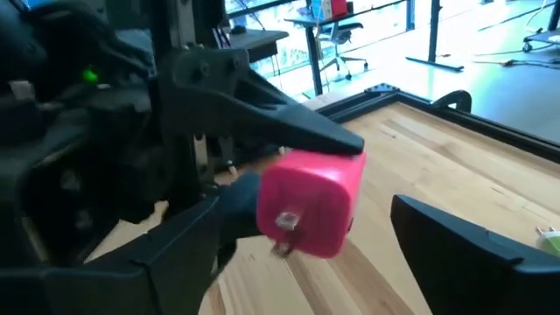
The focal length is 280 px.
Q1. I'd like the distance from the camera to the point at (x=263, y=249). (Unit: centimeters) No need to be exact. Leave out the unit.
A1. 39

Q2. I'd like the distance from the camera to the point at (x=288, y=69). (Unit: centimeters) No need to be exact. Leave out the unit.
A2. 348

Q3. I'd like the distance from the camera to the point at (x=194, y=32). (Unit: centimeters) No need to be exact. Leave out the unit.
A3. 12

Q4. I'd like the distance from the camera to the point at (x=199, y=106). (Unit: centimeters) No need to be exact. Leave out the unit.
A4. 11

